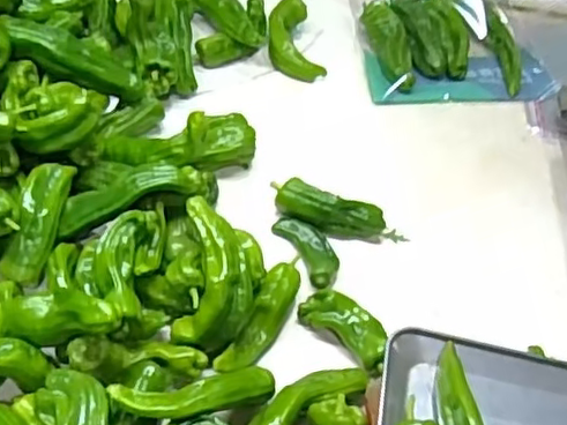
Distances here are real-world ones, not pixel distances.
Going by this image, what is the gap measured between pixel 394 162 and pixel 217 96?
0.900ft

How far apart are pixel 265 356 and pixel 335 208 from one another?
0.670ft

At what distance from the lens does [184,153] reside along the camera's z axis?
0.83m

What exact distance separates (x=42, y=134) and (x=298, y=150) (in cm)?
37.4

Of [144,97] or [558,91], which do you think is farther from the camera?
[558,91]

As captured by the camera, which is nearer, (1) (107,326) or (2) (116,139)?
(1) (107,326)

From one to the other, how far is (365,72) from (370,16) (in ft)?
0.53

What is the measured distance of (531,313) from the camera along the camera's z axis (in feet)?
2.74

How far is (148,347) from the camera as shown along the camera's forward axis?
0.68 metres

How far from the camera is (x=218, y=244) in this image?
2.321 ft

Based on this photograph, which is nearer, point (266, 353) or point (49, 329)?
point (49, 329)

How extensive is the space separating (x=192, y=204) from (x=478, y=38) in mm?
753

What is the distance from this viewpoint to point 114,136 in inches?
36.00

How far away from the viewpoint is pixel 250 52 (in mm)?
1173

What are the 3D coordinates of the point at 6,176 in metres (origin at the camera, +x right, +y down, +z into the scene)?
(-0.305, -0.040, 0.791)

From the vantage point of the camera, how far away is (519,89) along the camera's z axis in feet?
3.99

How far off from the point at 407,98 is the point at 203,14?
0.38 metres

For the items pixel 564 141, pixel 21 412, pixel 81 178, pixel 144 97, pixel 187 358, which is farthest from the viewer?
pixel 564 141

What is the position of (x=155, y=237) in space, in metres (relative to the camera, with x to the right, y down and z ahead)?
(-0.132, 0.025, 0.744)

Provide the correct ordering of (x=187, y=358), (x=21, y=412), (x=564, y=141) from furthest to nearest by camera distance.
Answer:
(x=564, y=141) → (x=187, y=358) → (x=21, y=412)

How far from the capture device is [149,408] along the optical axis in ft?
1.93

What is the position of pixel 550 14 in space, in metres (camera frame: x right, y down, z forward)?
(0.513, -0.382, 1.450)

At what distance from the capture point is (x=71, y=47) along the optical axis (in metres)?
0.91
